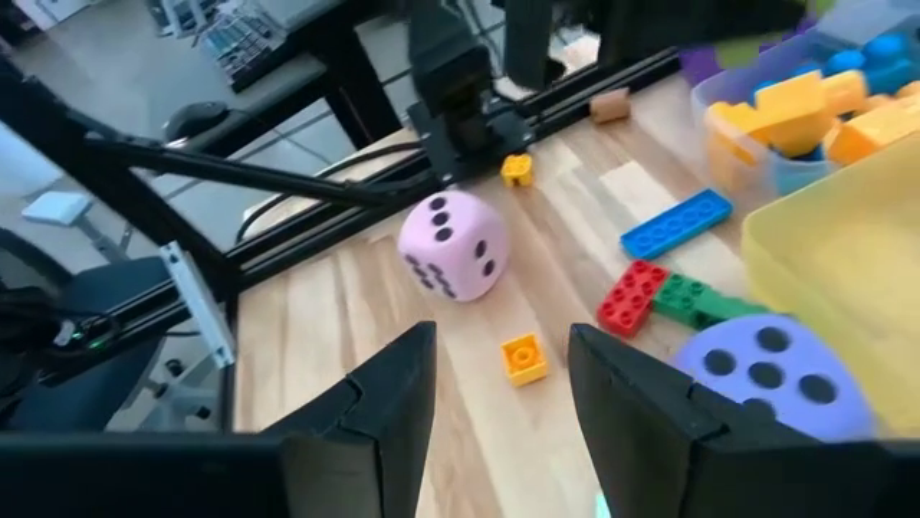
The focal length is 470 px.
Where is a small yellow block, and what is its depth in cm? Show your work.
Pixel: (522, 354)
Edge pixels: (516, 340), (531, 382)
Span in the image = √((531 − 516)² + (382 − 340)²) = 45 px
Actual span ≈ 3.6 cm
Depth = focal length × actual span ÷ span in the image = 470 × 3.6 ÷ 45 = 37.6 cm
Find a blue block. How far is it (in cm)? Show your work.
Pixel: (705, 210)
Edge pixels: (627, 252), (725, 199)
Span in the image = √((725 − 627)² + (252 − 199)²) = 111 px
Actual span ≈ 10.1 cm
Depth = focal length × actual span ÷ span in the image = 470 × 10.1 ÷ 111 = 42.8 cm
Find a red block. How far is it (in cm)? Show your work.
Pixel: (624, 310)
Edge pixels: (615, 284), (650, 309)
Span in the image = √((650 − 615)² + (309 − 284)²) = 43 px
Actual span ≈ 3.4 cm
Depth = focal length × actual span ÷ span in the image = 470 × 3.4 ÷ 43 = 37.2 cm
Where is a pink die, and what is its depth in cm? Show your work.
Pixel: (452, 235)
Edge pixels: (407, 217), (500, 271)
Span in the image = √((500 − 407)² + (271 − 217)²) = 108 px
Actual span ≈ 10.4 cm
Depth = focal length × actual span ÷ span in the image = 470 × 10.4 ÷ 108 = 45.3 cm
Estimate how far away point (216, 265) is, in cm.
56.6
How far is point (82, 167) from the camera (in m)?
0.441
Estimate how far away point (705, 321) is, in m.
0.354
